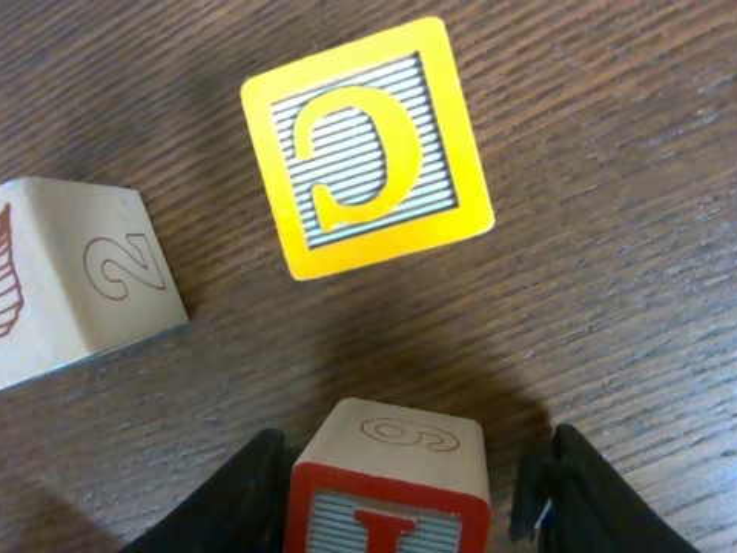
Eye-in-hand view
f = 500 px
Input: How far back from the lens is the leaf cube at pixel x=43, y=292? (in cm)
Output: 8.2 centimetres
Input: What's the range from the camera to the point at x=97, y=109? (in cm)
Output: 11.1 centimetres
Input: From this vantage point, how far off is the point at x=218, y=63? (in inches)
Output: 4.1 inches
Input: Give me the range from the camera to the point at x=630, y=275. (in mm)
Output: 95 millimetres
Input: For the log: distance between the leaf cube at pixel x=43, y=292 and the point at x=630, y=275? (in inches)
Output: 4.1 inches
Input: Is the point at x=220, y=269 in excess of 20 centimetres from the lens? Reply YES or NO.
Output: NO
